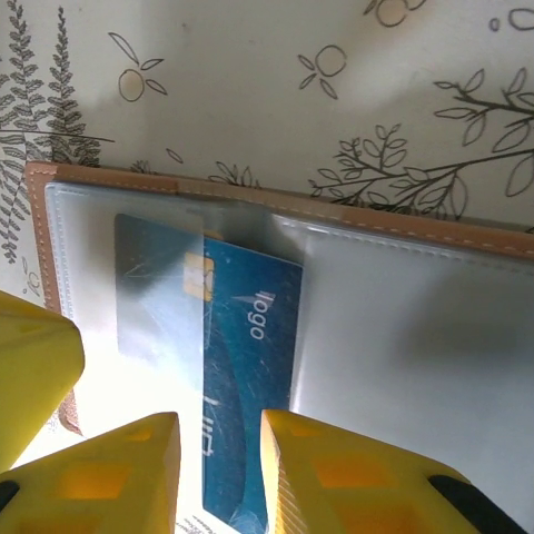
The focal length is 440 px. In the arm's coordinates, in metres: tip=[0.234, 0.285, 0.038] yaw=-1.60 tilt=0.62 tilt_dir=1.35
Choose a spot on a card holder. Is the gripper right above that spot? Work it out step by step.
Card holder: at (433, 338)
Spot straight below the gripper: (255, 397)
Offset right in the image ≈ 0.035 m
Offset up in the image ≈ 0.023 m
Image right, in the arm's axes = (cos(yaw), sin(yaw)) = (cos(-1.60), sin(-1.60)) = (-0.029, -1.000)
Image up, in the arm's axes = (-sin(yaw), cos(yaw)) = (1.000, -0.029)
Move = offset right * image right + offset up * image up = 0.035 * (-0.029, -1.000) + 0.023 * (1.000, -0.029) = (0.022, -0.036) m
Goal = tip + move = (0.234, 0.285) + (0.022, -0.036) = (0.256, 0.249) m
Length of the move = sqrt(0.022^2 + (-0.036)^2) = 0.042 m
Lined up (within 0.02 m)? 0.042 >= 0.02, so no
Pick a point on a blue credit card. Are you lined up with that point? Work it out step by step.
Blue credit card: at (248, 289)
Spot straight below the gripper: (255, 397)
Offset right in the image ≈ -0.002 m
Offset up in the image ≈ 0.028 m
Image right, in the arm's axes = (cos(yaw), sin(yaw)) = (cos(-1.60), sin(-1.60)) = (-0.029, -1.000)
Image up, in the arm's axes = (-sin(yaw), cos(yaw)) = (1.000, -0.029)
Move = offset right * image right + offset up * image up = -0.002 * (-0.029, -1.000) + 0.028 * (1.000, -0.029) = (0.028, 0.001) m
Goal = tip + move = (0.234, 0.285) + (0.028, 0.001) = (0.262, 0.286) m
Length of the move = sqrt(0.028^2 + 0.001^2) = 0.028 m
Lined up (within 0.02 m)? 0.028 >= 0.02, so no
